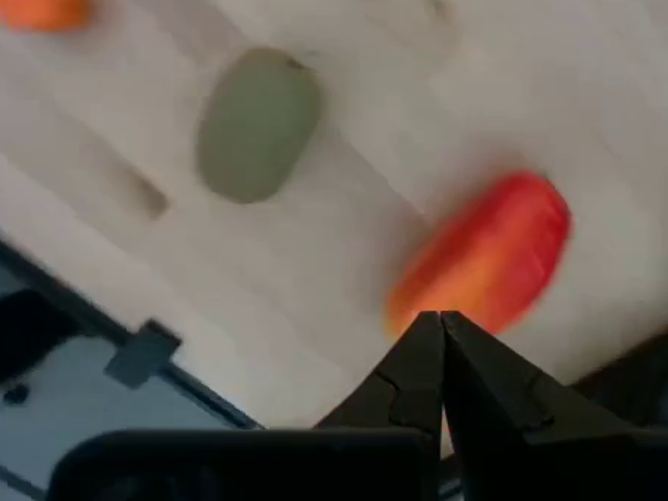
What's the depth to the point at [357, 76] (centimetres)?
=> 22.8 centimetres
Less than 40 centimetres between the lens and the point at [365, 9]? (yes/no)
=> Yes
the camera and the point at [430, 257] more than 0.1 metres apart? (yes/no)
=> Yes
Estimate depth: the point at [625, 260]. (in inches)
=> 10.0 inches
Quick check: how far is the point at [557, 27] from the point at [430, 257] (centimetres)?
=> 12.0 centimetres
